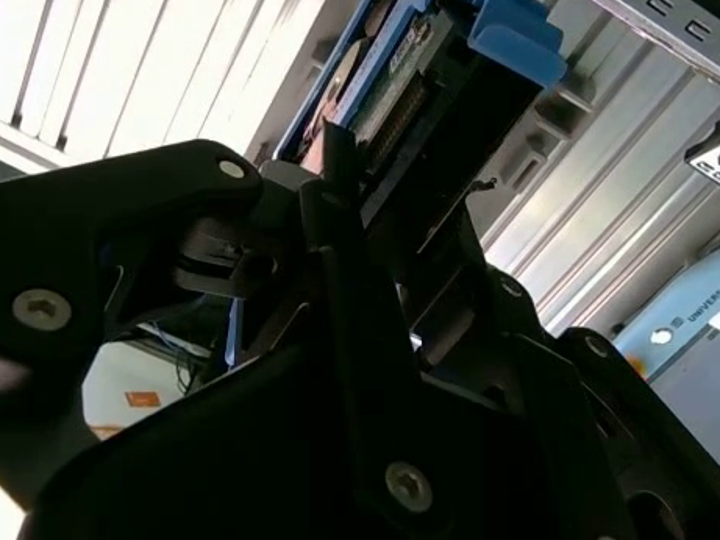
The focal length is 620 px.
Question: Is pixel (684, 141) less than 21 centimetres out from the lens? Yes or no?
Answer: No.

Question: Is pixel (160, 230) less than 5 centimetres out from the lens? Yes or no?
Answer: No.

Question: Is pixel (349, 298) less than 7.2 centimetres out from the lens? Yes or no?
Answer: No.

